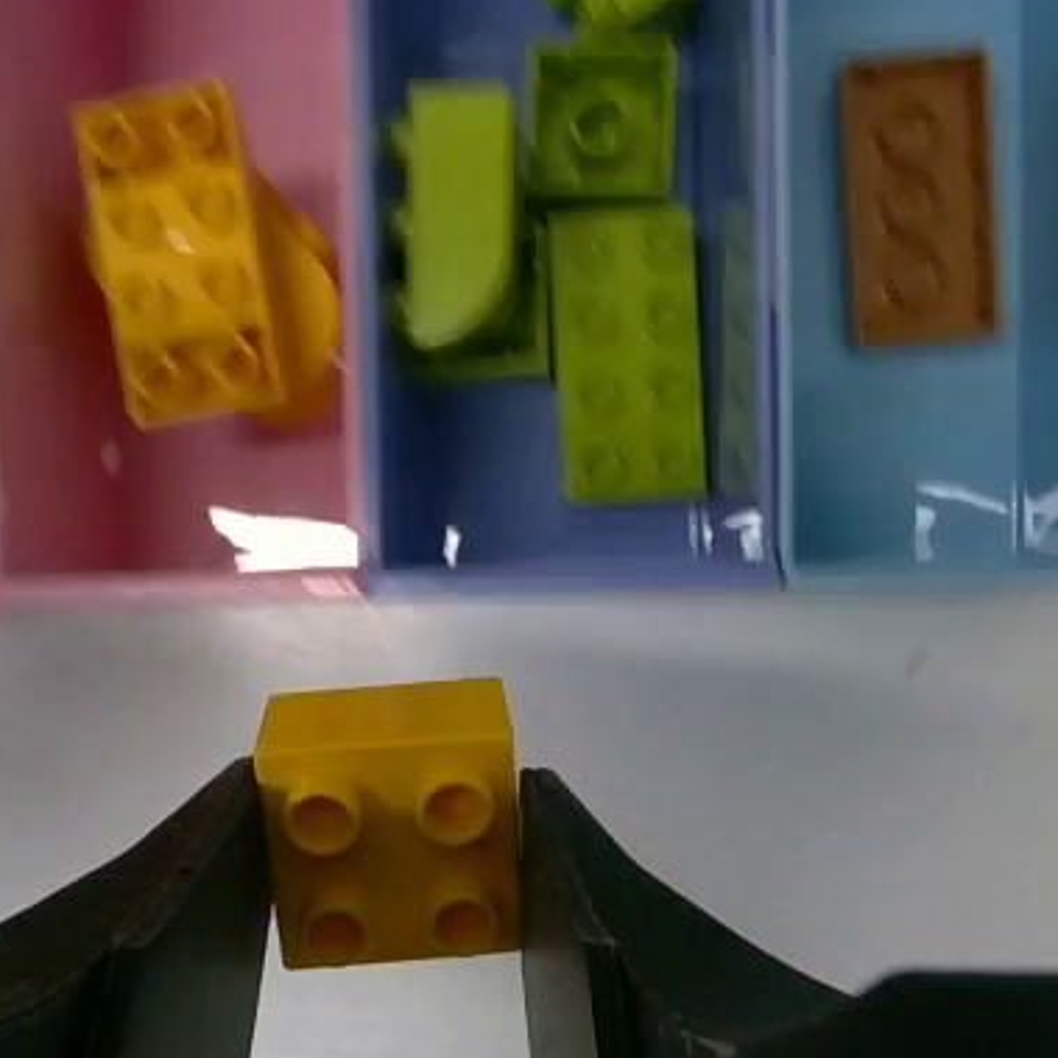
Going by the photo, to move the yellow brick at (392,802) to where the brown plate at (917,196) is, would you go right or left? Format: JSON -> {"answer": "right"}
Given the light blue bin at (1000,408), is the brown plate at (917,196) down or up from it in the picture? Format: JSON -> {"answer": "up"}
Is a finger opening of 7 cm too small for the brown plate at (917,196)? Format: JSON -> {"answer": false}
Seen from the camera, does the yellow brick at (392,802) have to move closer or farther to get over to the purple-blue bin at (470,462)? Format: JSON -> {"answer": "farther"}
left or right: which way does the light blue bin at (1000,408) go to reach the purple-blue bin at (470,462)? Format: JSON -> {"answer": "left"}
